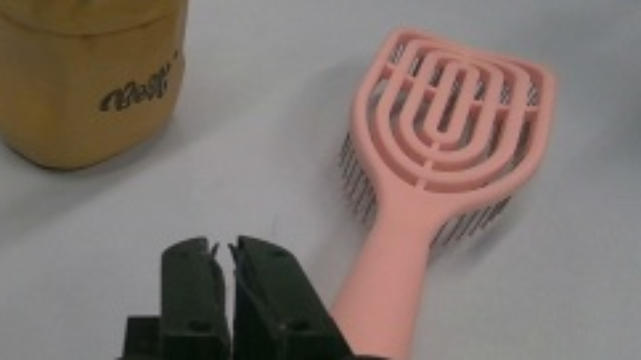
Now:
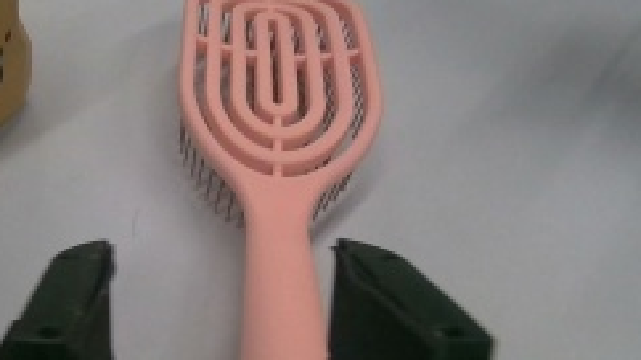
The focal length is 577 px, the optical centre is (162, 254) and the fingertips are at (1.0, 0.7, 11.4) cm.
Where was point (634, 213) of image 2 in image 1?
out of view
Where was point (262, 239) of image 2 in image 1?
[388, 237]
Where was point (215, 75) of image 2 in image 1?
[391, 97]
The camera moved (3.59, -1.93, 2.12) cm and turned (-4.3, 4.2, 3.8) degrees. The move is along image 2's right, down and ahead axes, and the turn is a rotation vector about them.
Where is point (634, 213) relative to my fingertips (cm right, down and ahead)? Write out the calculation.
In image 1: out of view, so can't triangulate
Estimated depth ≈ 24.0 cm
Right of the camera ≈ 19.9 cm
Down from the camera ≈ -1.7 cm
Offset = (right, down, depth) - fingertips = (19.9, -1.7, 24.0) - (1.0, 0.7, 11.4) = (18.9, -2.4, 12.6) cm
Between the fingers? no
